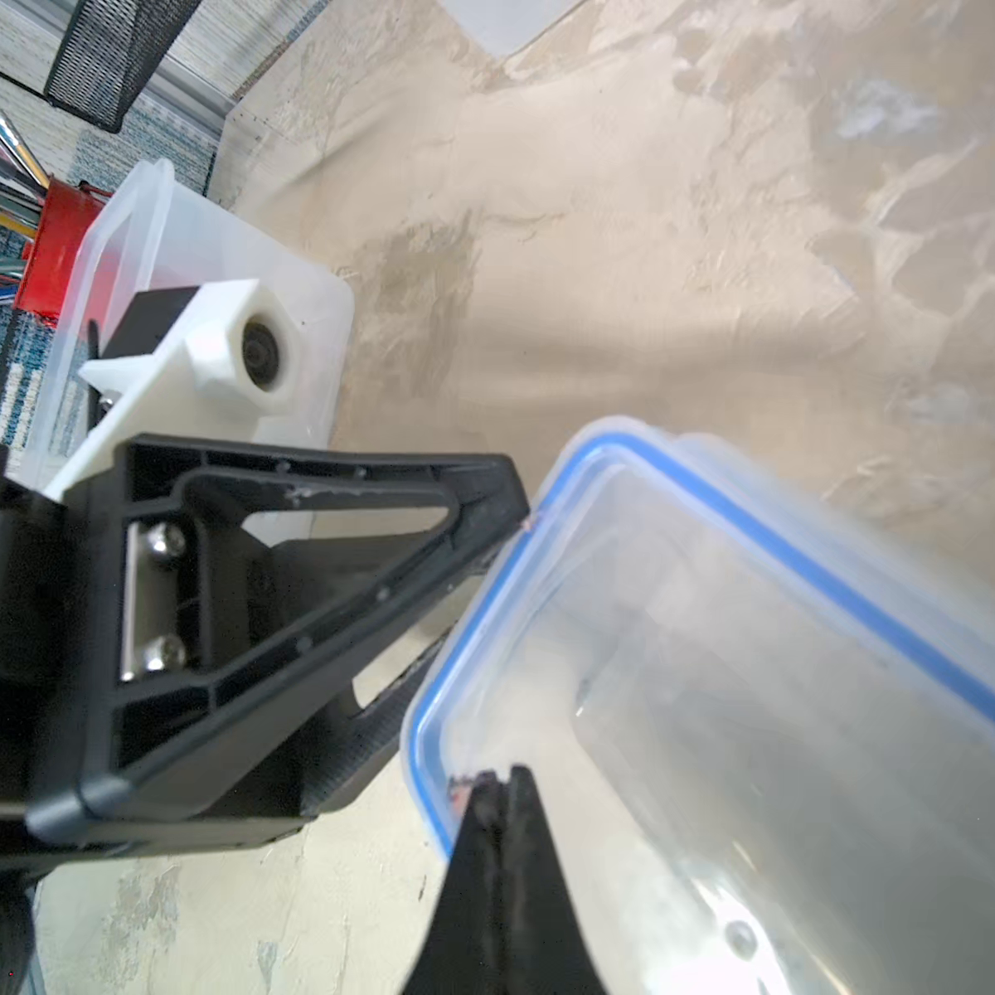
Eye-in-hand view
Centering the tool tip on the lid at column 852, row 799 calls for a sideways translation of 7 cm right.
